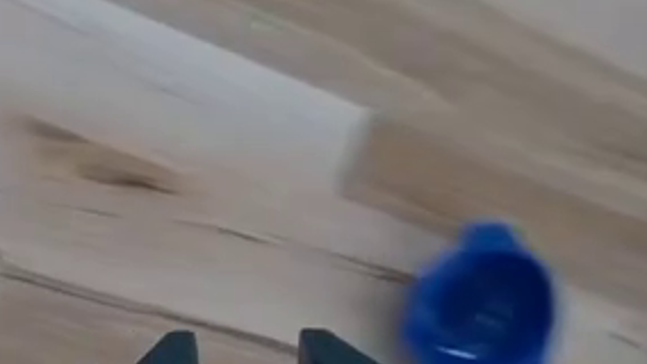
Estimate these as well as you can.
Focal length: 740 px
Seen from the camera, the cup at (x=479, y=310) lies at a depth of 10.8 inches.
Relative to the camera, point (x=92, y=55) sits at a depth of 9.3 inches.
The direct distance between point (x=636, y=44) and the cup at (x=479, y=310) works out to 4.7 inches.
The depth gap between point (x=69, y=69) and the farther point (x=443, y=94) is 1.9 inches.
For point (x=636, y=44) versus point (x=238, y=96), closer to the camera is point (x=238, y=96).
